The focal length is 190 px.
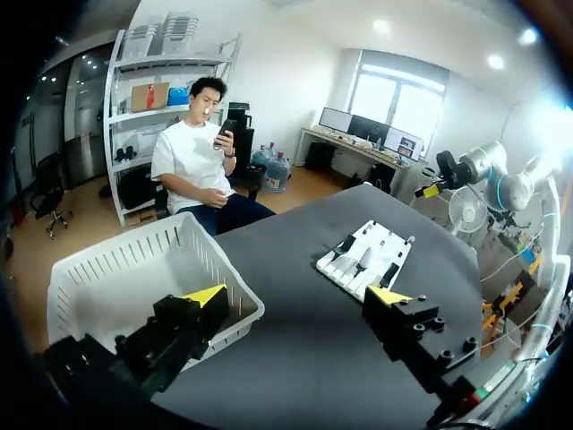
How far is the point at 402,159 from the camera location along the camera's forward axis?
223.9 cm

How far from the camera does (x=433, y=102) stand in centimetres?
186.1

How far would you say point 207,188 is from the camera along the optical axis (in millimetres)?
851

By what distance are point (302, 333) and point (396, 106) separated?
3.334 meters

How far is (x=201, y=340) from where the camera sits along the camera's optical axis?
67mm

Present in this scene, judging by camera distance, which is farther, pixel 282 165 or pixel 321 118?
pixel 321 118

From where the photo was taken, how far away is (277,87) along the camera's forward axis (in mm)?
2169

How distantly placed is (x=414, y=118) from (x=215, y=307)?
10.774 feet

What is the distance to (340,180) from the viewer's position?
307.8 cm

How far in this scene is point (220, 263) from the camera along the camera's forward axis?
25.1 cm

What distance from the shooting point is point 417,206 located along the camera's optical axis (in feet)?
7.326

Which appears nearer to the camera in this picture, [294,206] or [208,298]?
[208,298]

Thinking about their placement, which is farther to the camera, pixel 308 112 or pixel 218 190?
pixel 308 112

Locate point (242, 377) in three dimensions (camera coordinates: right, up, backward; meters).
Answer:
(-0.068, -0.205, -0.173)

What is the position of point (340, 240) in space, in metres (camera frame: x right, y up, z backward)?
(0.116, -0.054, -0.467)

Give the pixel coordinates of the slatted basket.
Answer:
(135, 279)

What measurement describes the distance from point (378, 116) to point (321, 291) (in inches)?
128.78

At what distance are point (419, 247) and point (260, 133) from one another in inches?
98.25
